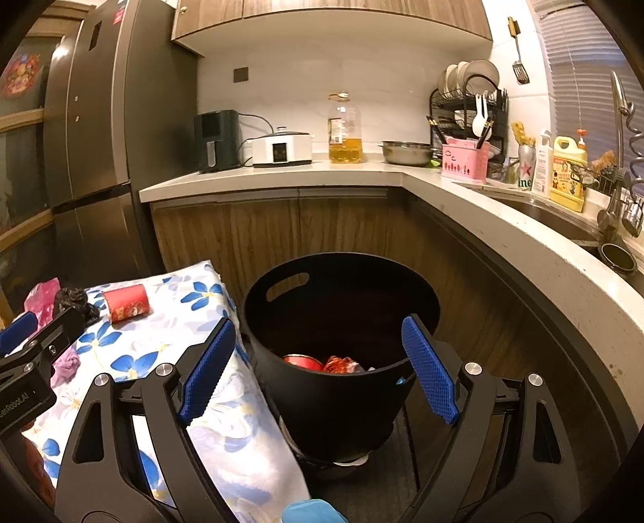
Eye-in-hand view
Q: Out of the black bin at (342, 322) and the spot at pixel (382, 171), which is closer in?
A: The black bin at (342, 322).
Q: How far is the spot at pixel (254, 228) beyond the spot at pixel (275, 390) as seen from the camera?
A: 60.5cm.
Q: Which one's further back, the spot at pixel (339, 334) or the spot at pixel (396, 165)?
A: The spot at pixel (396, 165).
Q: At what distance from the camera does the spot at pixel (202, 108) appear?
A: 110.4cm.
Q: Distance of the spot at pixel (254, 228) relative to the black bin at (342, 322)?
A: 55.0cm.
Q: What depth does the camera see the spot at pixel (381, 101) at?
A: 109.5cm.
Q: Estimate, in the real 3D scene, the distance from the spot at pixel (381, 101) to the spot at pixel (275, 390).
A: 135.7cm.
